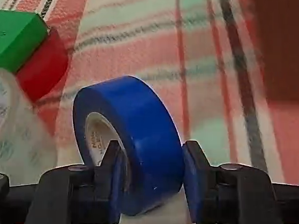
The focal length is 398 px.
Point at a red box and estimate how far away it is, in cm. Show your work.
Position in the image: (46, 68)
Edges: (31, 55), (61, 79)
Size in the image = √((61 − 31)² + (79 − 55)²) = 38 px
Real size ≈ 2.6 cm
Depth = focal length × real size ÷ size in the image = 398 × 2.6 ÷ 38 = 27.2 cm
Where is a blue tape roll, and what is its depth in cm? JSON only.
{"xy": [133, 132], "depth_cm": 11.8}
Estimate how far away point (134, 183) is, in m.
0.121
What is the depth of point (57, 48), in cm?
26.5
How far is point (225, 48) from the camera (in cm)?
23.2
